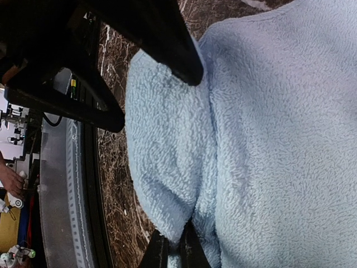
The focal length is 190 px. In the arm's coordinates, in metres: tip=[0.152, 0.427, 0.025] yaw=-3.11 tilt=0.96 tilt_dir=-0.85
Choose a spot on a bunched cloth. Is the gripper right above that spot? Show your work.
Bunched cloth: pixel (268, 139)
Going straight down, the gripper lands at: (188, 227)
Gap right in the image ≈ 0.049 m
Gap up in the image ≈ 0.044 m
Image right, in the arm's axes = (cos(yaw), sin(yaw)) = (cos(-3.11), sin(-3.11)) = (-1.000, -0.032)
Image up, in the arm's axes = (-sin(yaw), cos(yaw)) = (0.032, -1.000)
Move = gap right × image right + gap up × image up = 0.049 × (-1.000, -0.032) + 0.044 × (0.032, -1.000) = (-0.048, -0.046) m
Goal = tip + move = (0.152, 0.427) + (-0.048, -0.046) = (0.104, 0.381) m
Distance to move = √((-0.048)² + (-0.046)²) = 0.066 m
Lined up (within 0.02 m)? 0.066 ≥ 0.02, so no
